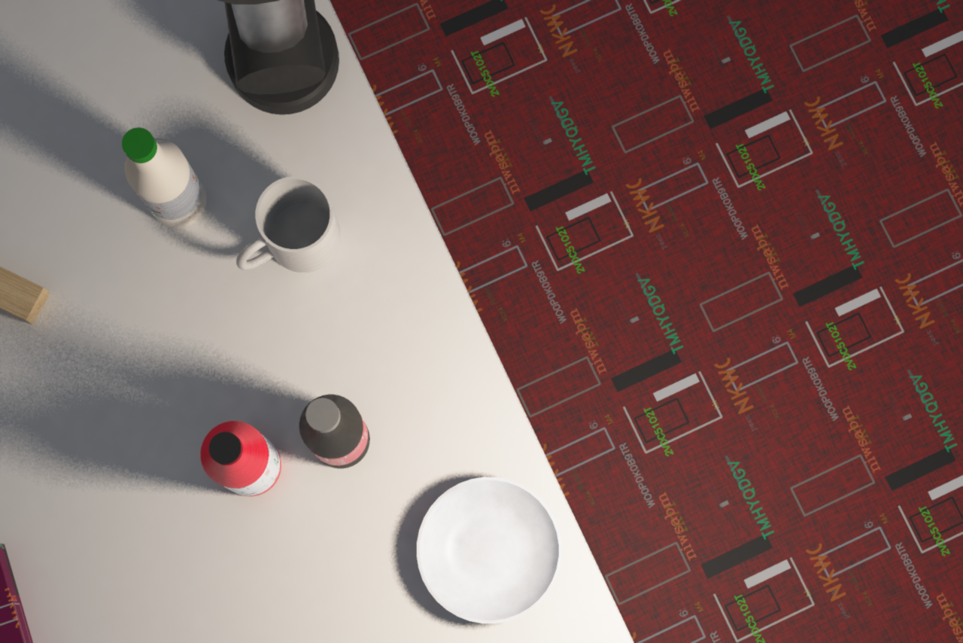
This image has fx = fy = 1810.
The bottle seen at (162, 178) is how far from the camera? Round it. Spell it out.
One hundred seventy-four centimetres.
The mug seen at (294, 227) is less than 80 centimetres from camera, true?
No.
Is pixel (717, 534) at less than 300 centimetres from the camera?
Yes.
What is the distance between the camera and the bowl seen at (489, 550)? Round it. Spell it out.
One hundred eighty-four centimetres.
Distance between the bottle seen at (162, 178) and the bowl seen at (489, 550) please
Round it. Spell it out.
Fifty centimetres.
